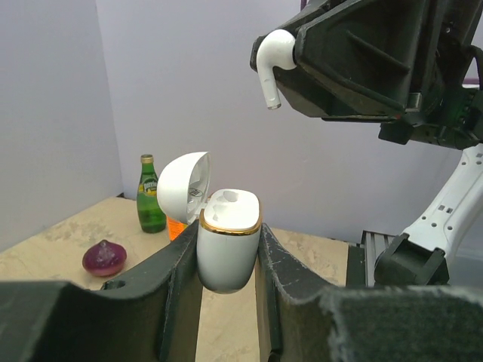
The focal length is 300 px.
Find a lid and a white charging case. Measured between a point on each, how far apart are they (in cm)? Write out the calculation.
Lid: pixel (183, 182), depth ≈ 12.3 cm
White charging case: pixel (230, 216), depth ≈ 11.9 cm
Gap across the image ≈ 2.4 cm
Depth gap = 12.3 − 11.9 = 0.4 cm
Total distance = √(gap across the image² + depth gap²) = √(2.4² + 0.4²) = 2.4 cm
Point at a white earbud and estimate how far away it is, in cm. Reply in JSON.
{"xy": [275, 49], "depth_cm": 11.6}
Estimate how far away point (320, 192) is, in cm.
71.8
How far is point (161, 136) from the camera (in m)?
0.830
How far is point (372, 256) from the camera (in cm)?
63.3
